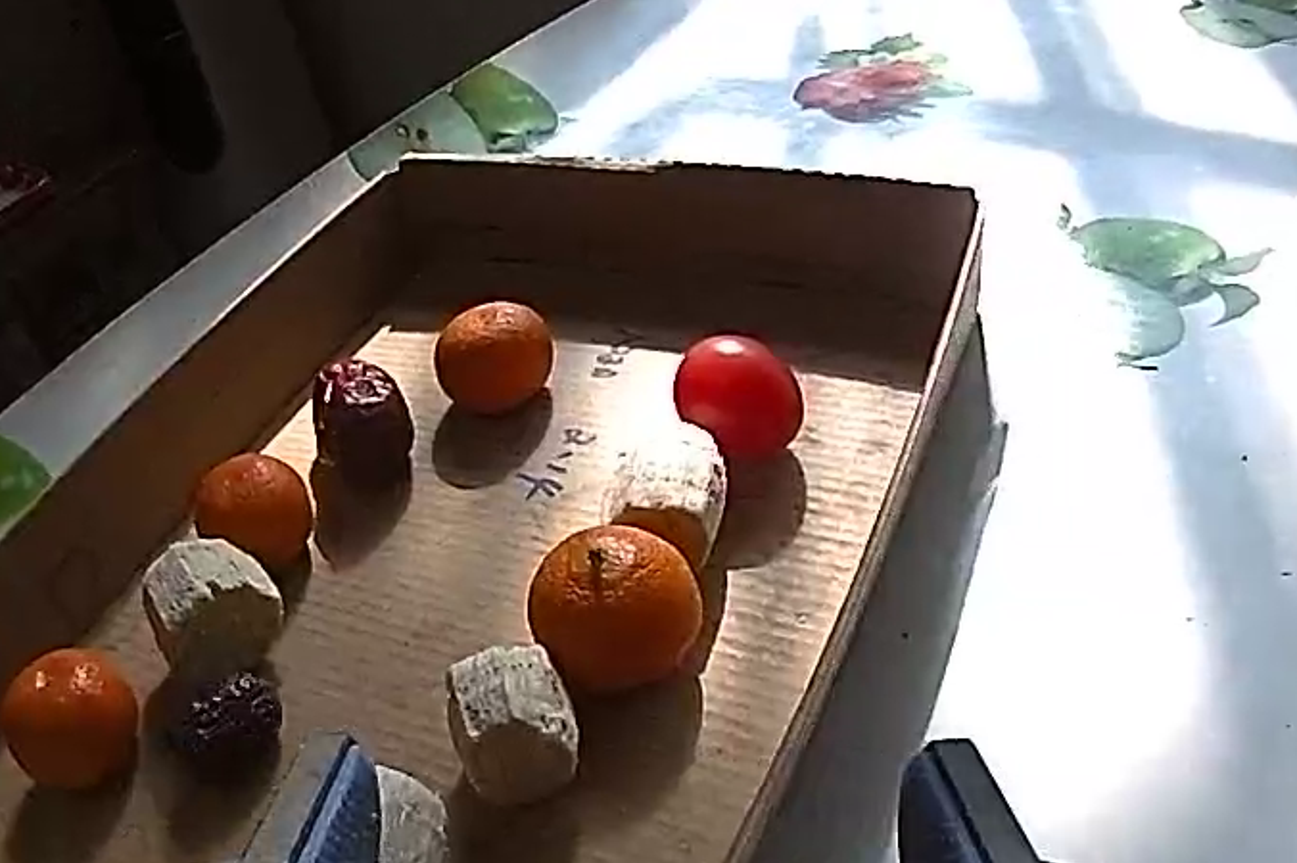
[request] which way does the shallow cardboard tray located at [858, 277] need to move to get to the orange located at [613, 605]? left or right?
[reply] left
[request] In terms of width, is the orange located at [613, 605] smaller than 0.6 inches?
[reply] no
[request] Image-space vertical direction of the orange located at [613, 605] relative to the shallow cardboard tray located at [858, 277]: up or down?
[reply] down
